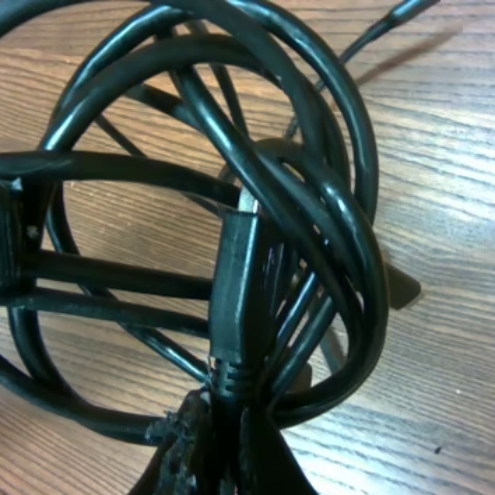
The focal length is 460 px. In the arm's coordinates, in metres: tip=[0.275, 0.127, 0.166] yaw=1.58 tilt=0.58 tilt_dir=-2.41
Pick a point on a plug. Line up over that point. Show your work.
Plug: at (237, 299)
Going straight down, the gripper lands at: (358, 310)
Offset right in the image ≈ 0.004 m
Offset up in the image ≈ 0.025 m
Image right, in the arm's axes = (cos(yaw), sin(yaw)) = (cos(1.58), sin(1.58)) = (-0.009, 1.000)
Image up, in the arm's axes = (-sin(yaw), cos(yaw)) = (-1.000, -0.009)
Move = offset right × image right + offset up × image up = 0.004 × (-0.009, 1.000) + 0.025 × (-1.000, -0.009) = (-0.025, 0.004) m
New position = tip + move = (0.275, 0.127) + (-0.025, 0.004) = (0.250, 0.131) m
Length of the move = √((-0.025)² + 0.004²) = 0.025 m
Lined up to begin with (within 0.02 m)? 0.025 ≥ 0.02, so no
